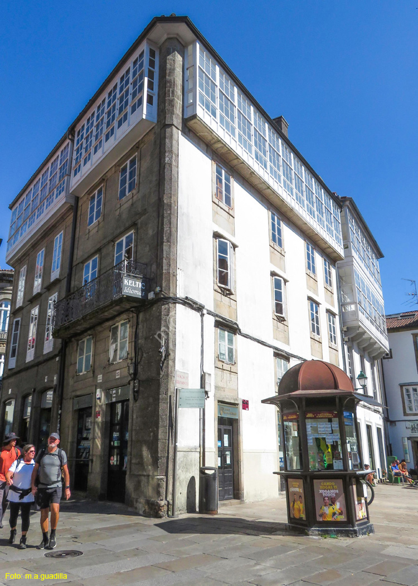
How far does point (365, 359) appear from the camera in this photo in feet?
98.4

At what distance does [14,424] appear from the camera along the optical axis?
21828 millimetres

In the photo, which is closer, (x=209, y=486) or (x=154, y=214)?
(x=209, y=486)

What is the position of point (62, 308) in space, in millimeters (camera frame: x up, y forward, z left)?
(-557, 17391, 5313)

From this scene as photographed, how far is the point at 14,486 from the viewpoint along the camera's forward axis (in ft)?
25.4

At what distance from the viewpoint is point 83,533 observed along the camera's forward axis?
9.16 metres

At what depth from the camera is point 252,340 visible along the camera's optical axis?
16.9 m

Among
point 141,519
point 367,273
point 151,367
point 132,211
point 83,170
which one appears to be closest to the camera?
point 141,519

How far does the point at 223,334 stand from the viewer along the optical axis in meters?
15.3

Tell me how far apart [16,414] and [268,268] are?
13.3 m

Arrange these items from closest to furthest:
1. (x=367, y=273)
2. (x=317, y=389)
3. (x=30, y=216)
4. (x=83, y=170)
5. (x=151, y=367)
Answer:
1. (x=317, y=389)
2. (x=151, y=367)
3. (x=83, y=170)
4. (x=30, y=216)
5. (x=367, y=273)

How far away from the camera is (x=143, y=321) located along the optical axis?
13789 mm

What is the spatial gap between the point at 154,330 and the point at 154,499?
4.31 metres

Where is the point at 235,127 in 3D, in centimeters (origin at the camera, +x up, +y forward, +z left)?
(608, 1761, -97)

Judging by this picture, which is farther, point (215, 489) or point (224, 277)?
point (224, 277)

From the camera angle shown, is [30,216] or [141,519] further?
[30,216]

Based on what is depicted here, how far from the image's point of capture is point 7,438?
9602mm

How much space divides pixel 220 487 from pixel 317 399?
6.24 metres

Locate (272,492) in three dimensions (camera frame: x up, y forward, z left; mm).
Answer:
(-6793, 16281, -2170)

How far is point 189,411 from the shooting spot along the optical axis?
12938 millimetres

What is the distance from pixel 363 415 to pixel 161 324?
17895mm

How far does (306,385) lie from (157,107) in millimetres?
10696

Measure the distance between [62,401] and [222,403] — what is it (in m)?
6.55
